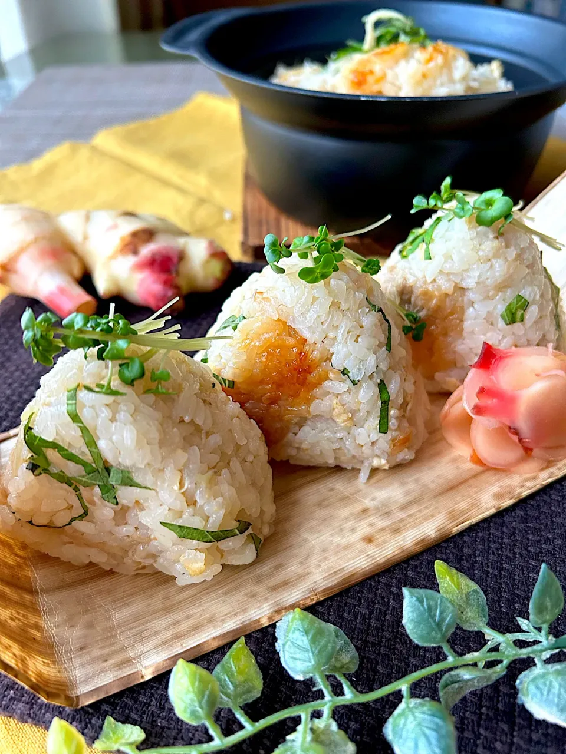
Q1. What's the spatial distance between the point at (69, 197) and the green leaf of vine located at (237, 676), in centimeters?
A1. 36.3 centimeters

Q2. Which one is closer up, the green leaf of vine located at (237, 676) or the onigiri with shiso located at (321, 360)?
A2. the green leaf of vine

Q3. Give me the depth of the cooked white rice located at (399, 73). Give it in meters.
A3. 0.428 meters

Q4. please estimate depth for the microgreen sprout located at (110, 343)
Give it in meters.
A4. 0.263 meters

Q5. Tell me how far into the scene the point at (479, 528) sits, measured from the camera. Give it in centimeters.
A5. 29.9 centimeters

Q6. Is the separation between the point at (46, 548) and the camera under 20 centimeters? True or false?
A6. false

